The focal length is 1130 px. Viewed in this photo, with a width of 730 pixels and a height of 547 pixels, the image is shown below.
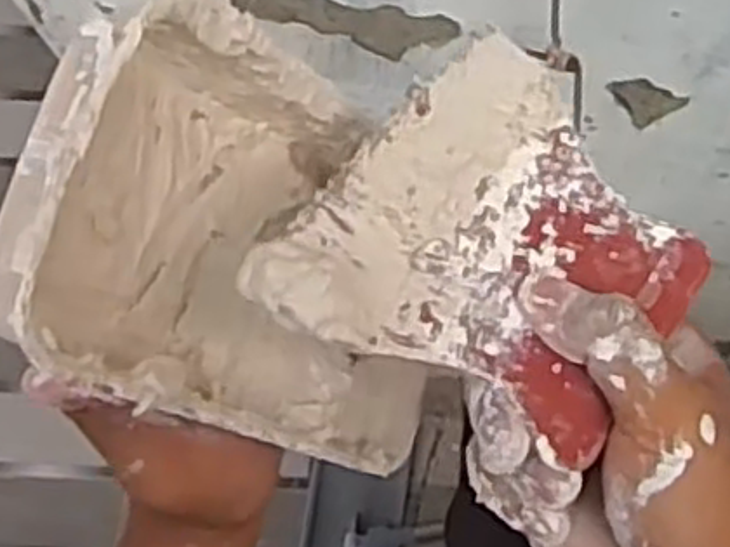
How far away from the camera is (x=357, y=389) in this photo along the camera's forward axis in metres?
0.408

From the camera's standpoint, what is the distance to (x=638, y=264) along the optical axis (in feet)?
1.132

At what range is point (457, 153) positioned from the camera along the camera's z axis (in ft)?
1.112

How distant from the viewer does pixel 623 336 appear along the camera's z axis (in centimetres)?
30.7

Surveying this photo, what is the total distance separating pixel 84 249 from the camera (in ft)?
1.098

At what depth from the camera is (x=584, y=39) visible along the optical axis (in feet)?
2.089

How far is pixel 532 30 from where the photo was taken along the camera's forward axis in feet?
2.058

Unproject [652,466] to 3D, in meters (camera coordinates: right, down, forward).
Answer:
(0.079, 0.053, 0.303)

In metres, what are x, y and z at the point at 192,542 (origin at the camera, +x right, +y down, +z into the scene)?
(-0.056, 0.090, 0.389)

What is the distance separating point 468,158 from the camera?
0.339 metres

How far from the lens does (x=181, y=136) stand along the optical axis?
363mm

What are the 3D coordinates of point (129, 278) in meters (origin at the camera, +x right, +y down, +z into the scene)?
(-0.068, 0.001, 0.347)
